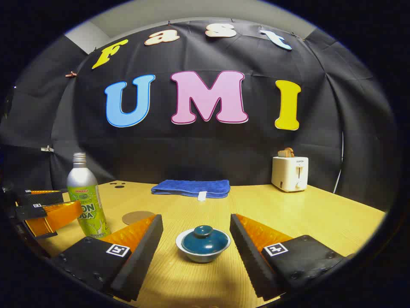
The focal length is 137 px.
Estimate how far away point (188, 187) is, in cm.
63.1
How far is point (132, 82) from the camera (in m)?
0.611
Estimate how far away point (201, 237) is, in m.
0.154
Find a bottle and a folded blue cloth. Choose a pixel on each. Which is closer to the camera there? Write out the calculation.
Bottle: at (86, 199), depth ≈ 17.4 cm
Folded blue cloth: at (191, 189), depth ≈ 61.6 cm
Compare the depths: 17.4 < 61.6
Closer to the camera: bottle
